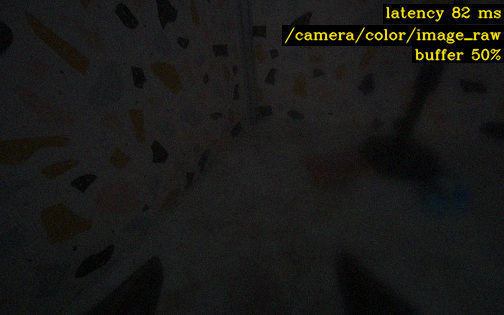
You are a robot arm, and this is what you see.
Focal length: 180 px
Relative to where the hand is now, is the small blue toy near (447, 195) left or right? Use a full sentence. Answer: Relative to my fingers, the small blue toy near (447, 195) is on my right.
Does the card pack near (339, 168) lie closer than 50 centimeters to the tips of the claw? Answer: yep
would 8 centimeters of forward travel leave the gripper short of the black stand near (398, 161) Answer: yep
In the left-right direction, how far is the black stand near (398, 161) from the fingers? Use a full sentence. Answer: With respect to the gripper tips, the lateral displacement of the black stand near (398, 161) is 24.1 centimeters to the right.
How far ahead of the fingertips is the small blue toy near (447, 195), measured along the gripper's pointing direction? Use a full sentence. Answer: Ignoring sideways offset, the small blue toy near (447, 195) is ahead of the fingertips along the gripper's axis by 11.9 centimeters.
